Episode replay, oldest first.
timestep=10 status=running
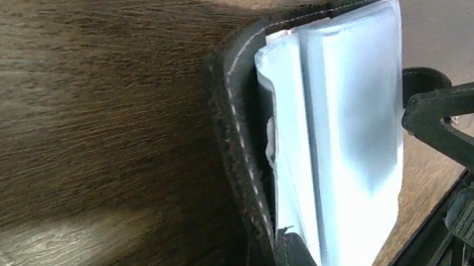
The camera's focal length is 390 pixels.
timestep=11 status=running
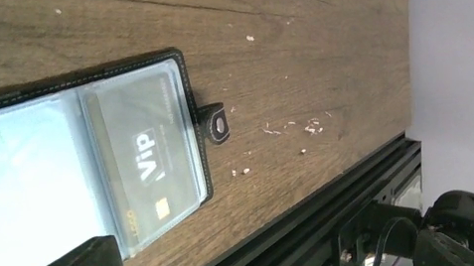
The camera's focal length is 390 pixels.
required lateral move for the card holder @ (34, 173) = left
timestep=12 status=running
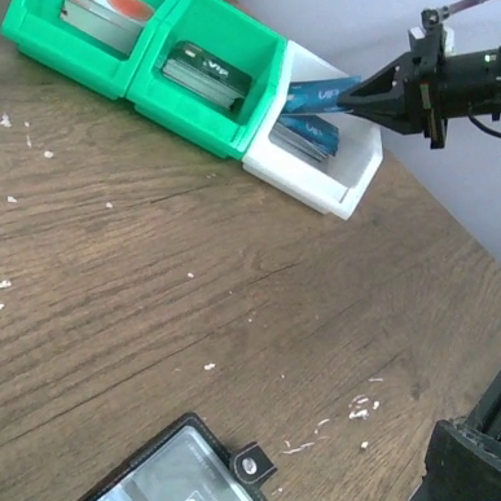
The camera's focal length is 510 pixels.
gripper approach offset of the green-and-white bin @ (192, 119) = 40.8cm
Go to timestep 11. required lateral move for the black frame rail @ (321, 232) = right
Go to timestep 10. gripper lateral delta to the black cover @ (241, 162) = 0.6cm to the left
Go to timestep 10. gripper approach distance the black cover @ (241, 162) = 0.6cm
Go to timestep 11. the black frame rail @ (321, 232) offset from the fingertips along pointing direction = 25.4cm
